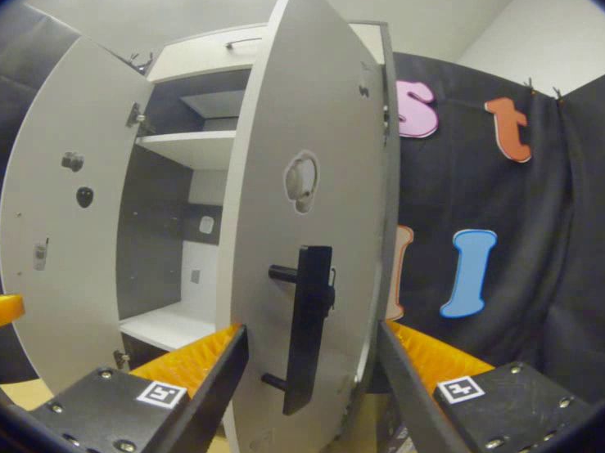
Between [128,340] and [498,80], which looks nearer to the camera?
[128,340]

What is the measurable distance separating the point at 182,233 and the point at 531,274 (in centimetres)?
108.6

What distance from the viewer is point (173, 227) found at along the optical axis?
2.045 ft

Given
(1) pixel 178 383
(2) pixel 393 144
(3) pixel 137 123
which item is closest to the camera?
(1) pixel 178 383

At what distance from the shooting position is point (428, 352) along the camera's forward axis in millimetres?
103

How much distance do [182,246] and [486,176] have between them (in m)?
0.909

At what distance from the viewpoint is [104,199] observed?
0.375 m

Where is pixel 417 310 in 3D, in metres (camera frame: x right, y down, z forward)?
(0.330, 0.277, 0.670)

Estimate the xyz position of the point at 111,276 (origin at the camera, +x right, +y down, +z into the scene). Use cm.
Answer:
(-37.5, 11.6, 41.1)

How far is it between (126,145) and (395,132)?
0.477 m

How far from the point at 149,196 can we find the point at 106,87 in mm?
291

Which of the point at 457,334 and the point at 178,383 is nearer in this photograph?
the point at 178,383

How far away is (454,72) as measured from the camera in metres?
0.637

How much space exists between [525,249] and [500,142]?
392 mm

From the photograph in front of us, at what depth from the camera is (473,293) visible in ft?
2.111

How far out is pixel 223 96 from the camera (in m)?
0.517

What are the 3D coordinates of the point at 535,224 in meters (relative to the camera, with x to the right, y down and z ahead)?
(0.742, 0.001, 0.599)

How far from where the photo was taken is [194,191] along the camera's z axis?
0.675m

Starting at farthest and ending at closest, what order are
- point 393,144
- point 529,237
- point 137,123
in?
point 529,237
point 137,123
point 393,144

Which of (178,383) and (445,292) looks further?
(445,292)

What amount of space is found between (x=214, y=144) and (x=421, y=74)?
70.5 cm

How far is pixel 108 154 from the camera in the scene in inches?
14.26

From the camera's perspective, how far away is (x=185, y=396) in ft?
0.226
